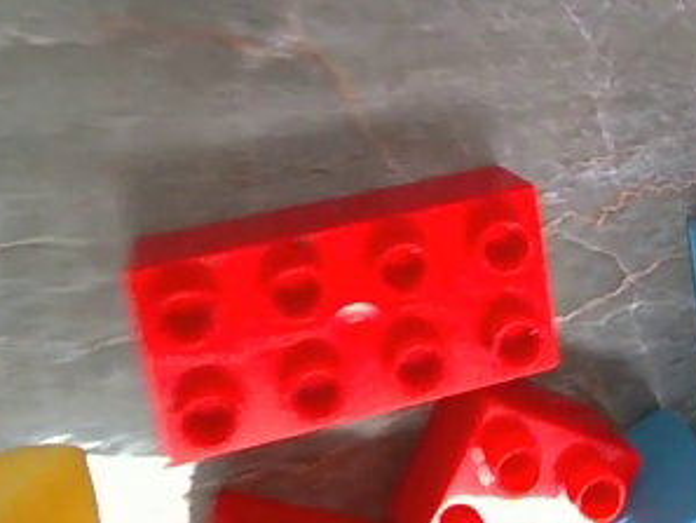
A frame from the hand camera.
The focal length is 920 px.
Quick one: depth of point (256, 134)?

About 6.1 inches.

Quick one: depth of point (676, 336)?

About 6.9 inches.

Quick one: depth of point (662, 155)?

About 6.5 inches.

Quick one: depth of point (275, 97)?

About 6.0 inches.

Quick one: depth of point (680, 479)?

About 6.3 inches.

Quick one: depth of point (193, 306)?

About 5.5 inches.

